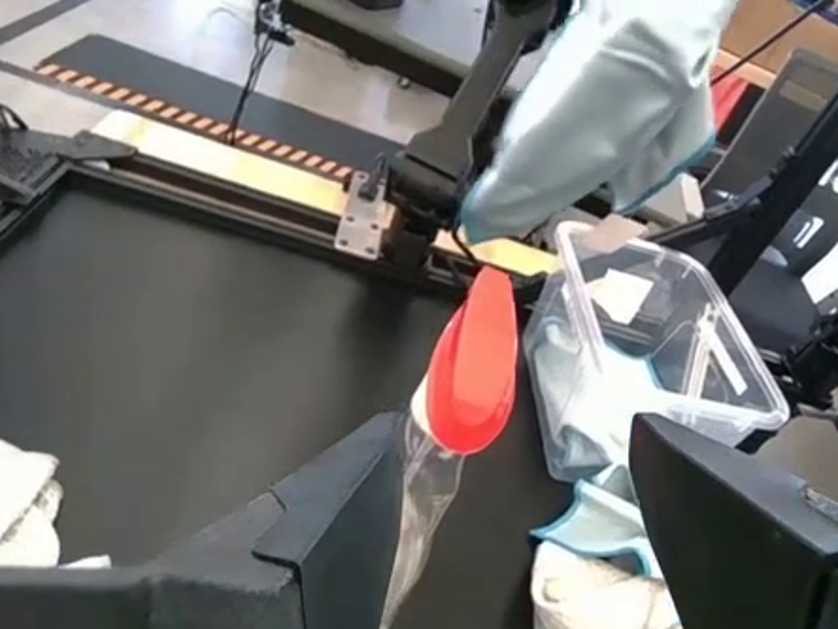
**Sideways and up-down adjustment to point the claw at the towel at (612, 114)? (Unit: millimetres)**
84 to the right, then 62 up

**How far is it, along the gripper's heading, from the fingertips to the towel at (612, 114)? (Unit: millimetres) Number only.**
322

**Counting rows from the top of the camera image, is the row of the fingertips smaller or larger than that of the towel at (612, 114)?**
larger

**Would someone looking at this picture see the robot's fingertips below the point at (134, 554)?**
no

